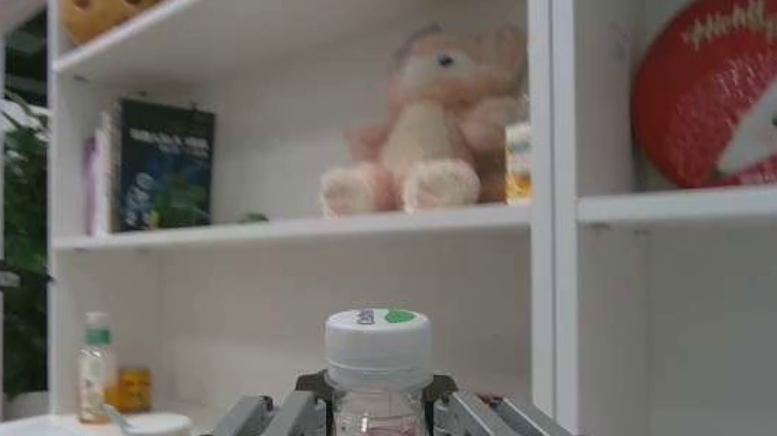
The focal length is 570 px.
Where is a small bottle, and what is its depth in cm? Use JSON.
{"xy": [96, 358], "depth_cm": 104.8}
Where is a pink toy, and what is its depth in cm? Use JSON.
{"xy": [425, 144], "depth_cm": 68.8}
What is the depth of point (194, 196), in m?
1.142
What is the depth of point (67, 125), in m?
1.132
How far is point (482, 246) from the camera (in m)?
0.773
